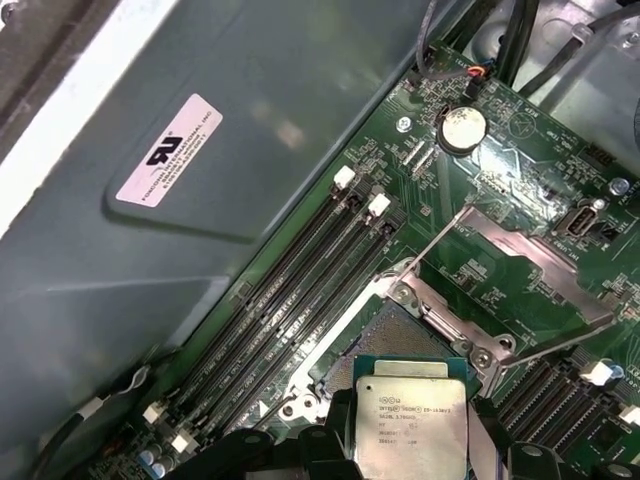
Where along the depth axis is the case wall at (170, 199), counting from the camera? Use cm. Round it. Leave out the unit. 11
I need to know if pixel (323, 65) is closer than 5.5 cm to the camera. nope
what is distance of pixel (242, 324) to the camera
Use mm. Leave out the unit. 204
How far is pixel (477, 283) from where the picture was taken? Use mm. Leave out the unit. 186
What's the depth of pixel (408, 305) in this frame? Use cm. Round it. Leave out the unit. 19
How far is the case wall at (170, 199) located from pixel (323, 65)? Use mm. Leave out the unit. 65
